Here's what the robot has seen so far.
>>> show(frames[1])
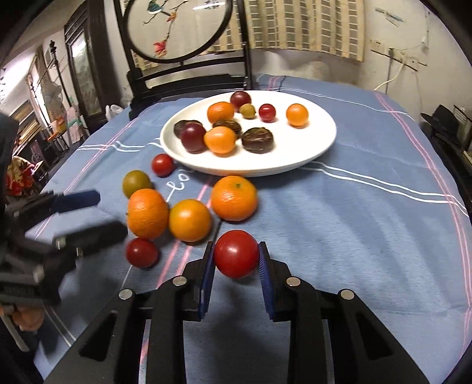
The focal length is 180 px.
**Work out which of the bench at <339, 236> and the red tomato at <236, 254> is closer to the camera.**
The red tomato

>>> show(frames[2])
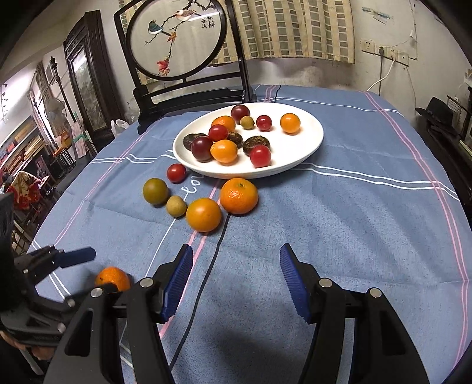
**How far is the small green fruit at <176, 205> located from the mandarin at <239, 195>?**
0.079 metres

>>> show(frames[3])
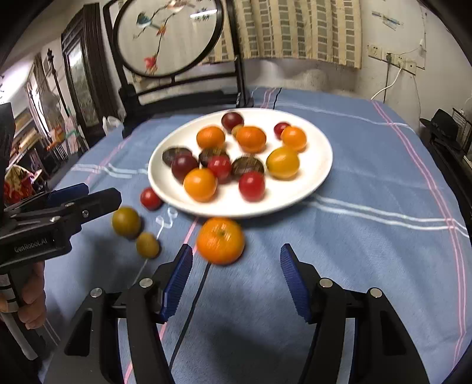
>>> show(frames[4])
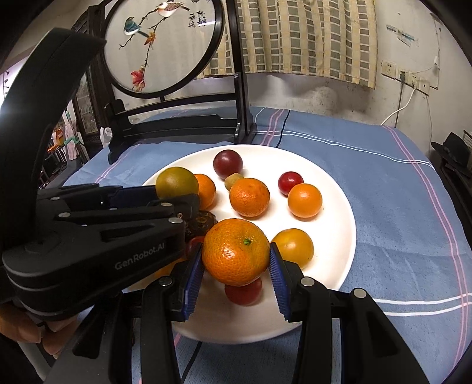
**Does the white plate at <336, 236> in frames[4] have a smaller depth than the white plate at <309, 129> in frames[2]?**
Yes

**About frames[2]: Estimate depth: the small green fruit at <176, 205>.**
0.214 metres

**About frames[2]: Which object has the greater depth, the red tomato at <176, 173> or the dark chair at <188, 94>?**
The dark chair

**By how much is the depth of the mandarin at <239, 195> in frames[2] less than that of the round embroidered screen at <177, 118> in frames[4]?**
0.146 metres

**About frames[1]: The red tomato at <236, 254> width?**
0.027 metres

